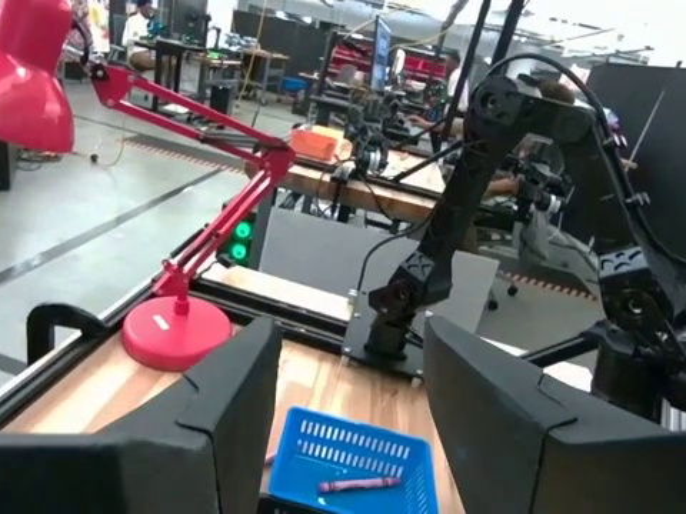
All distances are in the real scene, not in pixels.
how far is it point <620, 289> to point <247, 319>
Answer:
486 millimetres
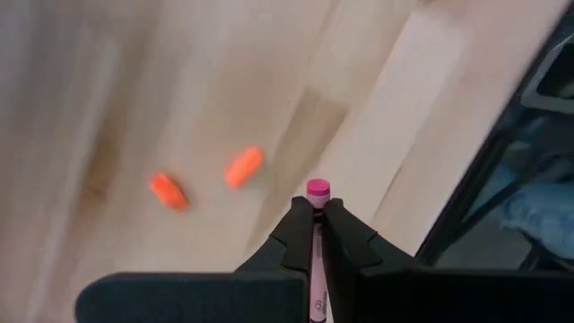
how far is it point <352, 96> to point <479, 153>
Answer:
108 millimetres
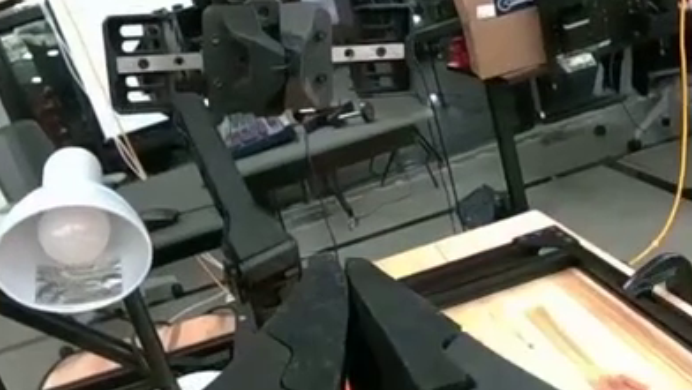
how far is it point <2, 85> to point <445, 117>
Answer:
2726 millimetres
